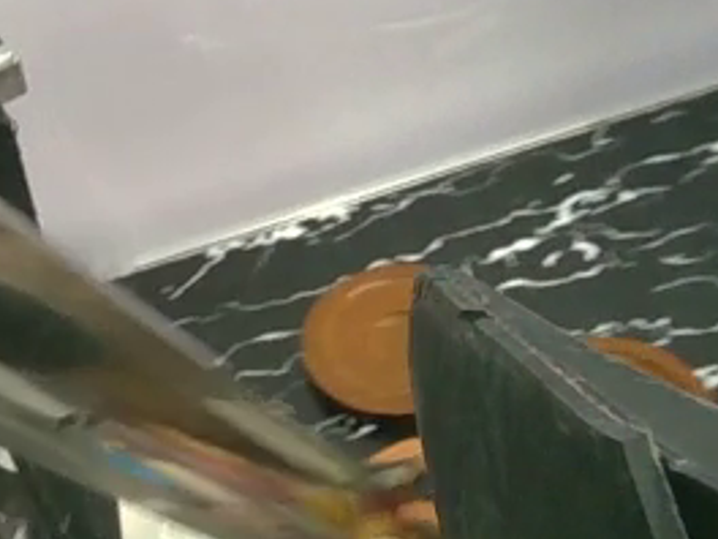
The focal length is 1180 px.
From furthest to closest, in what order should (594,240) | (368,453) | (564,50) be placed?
(564,50) > (594,240) > (368,453)

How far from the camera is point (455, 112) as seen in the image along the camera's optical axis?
826mm

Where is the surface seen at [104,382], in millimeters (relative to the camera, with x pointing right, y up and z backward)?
(-26, -11, -117)

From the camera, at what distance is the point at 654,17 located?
82.4 centimetres

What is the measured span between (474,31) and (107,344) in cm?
69.5

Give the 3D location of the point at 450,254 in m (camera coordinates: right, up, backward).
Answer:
(0.051, 0.010, -0.732)

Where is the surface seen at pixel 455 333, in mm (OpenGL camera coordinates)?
(10, -7, -133)

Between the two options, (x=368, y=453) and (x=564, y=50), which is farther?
(x=564, y=50)

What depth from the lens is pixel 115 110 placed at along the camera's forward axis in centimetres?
73.6

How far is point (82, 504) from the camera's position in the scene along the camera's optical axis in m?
0.220

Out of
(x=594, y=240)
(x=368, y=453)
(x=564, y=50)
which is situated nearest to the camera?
(x=368, y=453)

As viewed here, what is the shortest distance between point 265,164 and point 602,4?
0.244 meters

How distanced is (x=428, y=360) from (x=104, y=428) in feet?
0.138

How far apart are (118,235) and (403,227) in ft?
0.653

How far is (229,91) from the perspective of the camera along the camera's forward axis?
755 mm

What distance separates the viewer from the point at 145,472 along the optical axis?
0.436ft

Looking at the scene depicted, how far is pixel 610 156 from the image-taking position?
2.545ft

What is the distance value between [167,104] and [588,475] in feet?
2.208

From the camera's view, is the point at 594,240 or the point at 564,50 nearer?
the point at 594,240

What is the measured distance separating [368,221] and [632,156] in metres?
0.167

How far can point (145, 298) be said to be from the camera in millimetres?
739

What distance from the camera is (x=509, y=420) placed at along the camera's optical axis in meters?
0.117
